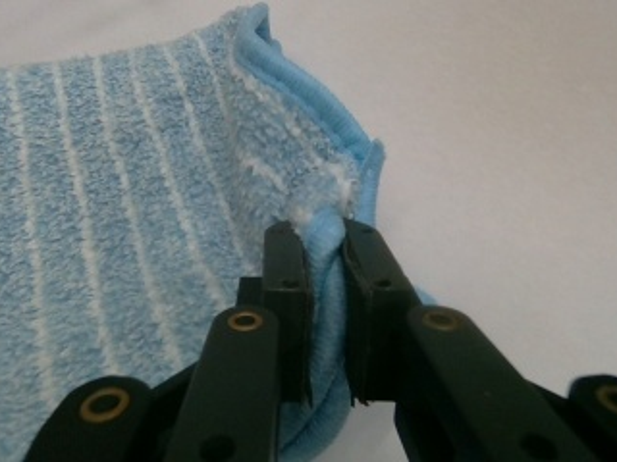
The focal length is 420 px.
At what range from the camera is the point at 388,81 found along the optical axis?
193 millimetres

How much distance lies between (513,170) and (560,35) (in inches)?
3.87

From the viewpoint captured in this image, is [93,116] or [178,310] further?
[93,116]

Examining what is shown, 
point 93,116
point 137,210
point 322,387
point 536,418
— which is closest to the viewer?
point 536,418

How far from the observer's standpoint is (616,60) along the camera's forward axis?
22.4 cm

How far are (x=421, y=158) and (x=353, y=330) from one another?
0.114m

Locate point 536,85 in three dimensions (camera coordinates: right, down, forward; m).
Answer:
(0.109, -0.070, 0.208)

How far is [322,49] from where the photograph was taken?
0.642 feet

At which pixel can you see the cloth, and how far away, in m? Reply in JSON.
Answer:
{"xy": [62, 239], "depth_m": 0.122}

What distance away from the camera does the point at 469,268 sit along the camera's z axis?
6.27 inches

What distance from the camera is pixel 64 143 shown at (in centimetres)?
14.5

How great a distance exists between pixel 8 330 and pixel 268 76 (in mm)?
115

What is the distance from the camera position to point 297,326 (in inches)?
2.97

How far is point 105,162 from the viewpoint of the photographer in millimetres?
143

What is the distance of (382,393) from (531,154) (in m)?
0.153

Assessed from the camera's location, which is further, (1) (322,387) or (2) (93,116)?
(2) (93,116)

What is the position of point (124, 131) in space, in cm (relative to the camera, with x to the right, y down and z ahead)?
(-7.0, -3.8, 15.3)

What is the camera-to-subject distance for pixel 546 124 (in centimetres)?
19.7
